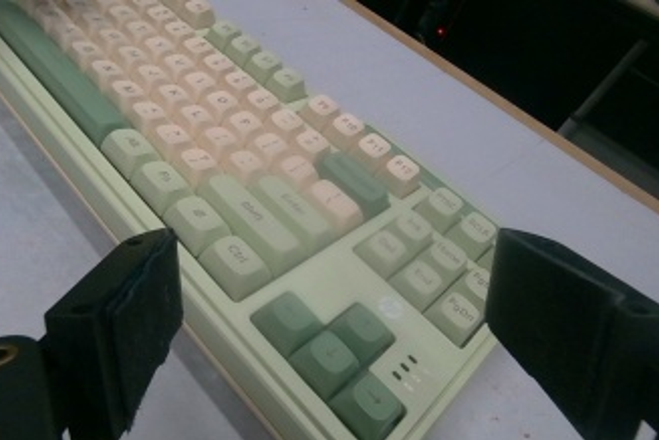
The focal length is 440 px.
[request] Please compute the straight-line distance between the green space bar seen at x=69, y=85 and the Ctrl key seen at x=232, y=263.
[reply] 12.0 centimetres
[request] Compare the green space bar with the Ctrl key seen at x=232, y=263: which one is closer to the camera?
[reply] The Ctrl key
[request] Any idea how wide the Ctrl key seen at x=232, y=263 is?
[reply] 2.2 centimetres
